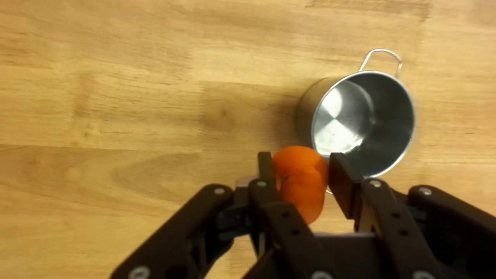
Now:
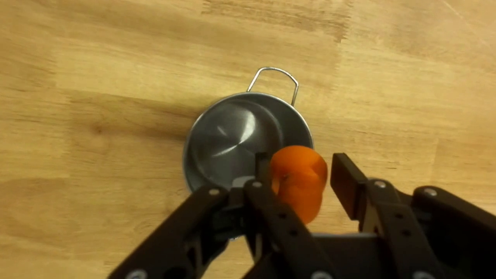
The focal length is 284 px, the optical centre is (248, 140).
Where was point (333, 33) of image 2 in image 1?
[418, 14]
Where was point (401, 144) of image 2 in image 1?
[479, 111]
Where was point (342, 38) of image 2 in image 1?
[426, 18]
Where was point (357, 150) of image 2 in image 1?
[438, 118]
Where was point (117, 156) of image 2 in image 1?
[239, 133]
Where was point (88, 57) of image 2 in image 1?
[216, 53]
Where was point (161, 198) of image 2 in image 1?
hidden
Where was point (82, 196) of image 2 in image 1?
[212, 167]
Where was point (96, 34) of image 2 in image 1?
[221, 33]
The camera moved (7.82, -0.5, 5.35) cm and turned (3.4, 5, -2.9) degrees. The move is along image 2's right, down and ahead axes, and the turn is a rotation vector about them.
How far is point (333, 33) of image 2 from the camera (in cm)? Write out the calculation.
Match in image 1: (418, 14)
Lens distortion: small
Corrected for the turn = (418, 14) rotated by (-3.4, -5, 2.9) degrees = (388, 46)
Disparity in x = 388 - 333 = 55 px
Pixels from centre = 388 - 248 = 140 px
Depth = (focal length * move right - pixels from centre * move ahead) / disparity = (284 * 7.82 - 140 * 5.35) / 55 = (2220.88 - 749) / 55 = 1471.88 / 55 = 26.8 cm
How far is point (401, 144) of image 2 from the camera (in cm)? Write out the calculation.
Match in image 1: (479, 111)
Lens distortion: small
Corrected for the turn = (479, 111) rotated by (-3.4, -5, 2.9) degrees = (441, 140)
Disparity in x = 441 - 401 = 40 px
Pixels from centre = 441 - 248 = 193 px
Depth = (focal length * move right - pixels from centre * move ahead) / disparity = (284 * 7.82 - 193 * 5.35) / 40 = (2220.88 - 1032.55) / 40 = 1188.33 / 40 = 29.7 cm
